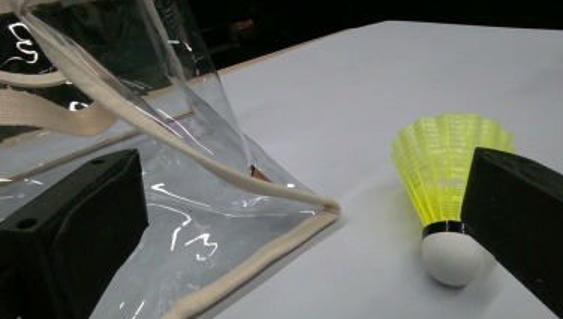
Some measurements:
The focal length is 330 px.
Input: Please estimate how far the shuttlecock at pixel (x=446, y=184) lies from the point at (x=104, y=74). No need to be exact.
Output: 19 centimetres
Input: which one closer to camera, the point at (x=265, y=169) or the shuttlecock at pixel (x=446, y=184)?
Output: the shuttlecock at pixel (x=446, y=184)
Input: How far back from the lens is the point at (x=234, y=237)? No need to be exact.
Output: 20 centimetres
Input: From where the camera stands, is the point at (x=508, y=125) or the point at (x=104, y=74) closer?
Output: the point at (x=104, y=74)
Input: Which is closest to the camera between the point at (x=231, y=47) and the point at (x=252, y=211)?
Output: the point at (x=252, y=211)
